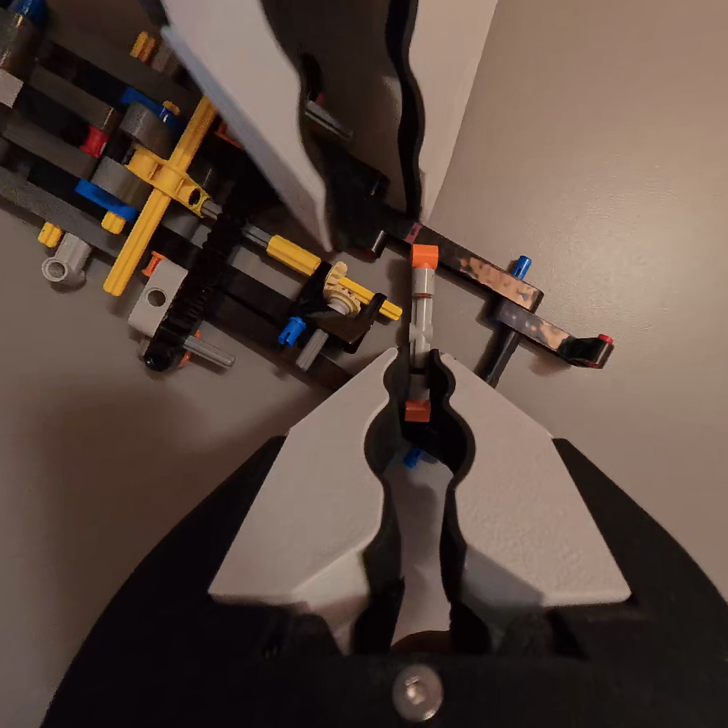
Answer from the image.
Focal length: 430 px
<question>Please tell me whether the point at x=385, y=408 or the black beam located at x=486, y=272 is farther from the camera.</question>
<answer>black beam located at x=486, y=272</answer>
<question>Q: distance between the point at x=549, y=266 and the black beam located at x=486, y=272 in metres?</question>
<answer>0.025</answer>
<question>How far is the point at x=575, y=211 from the point at x=263, y=431 in metres?</question>
<answer>0.136</answer>
<question>Is the point at x=263, y=431 less than 0.07 m away from where the picture was taken?</question>
<answer>No</answer>
<question>I'd like to know the distance between the point at x=385, y=408 and the point at x=720, y=205. Give it in metres.</question>
<answer>0.145</answer>
<question>Let me know whether the point at x=671, y=171 is farther from the camera than 0.08 m.</question>
<answer>Yes</answer>
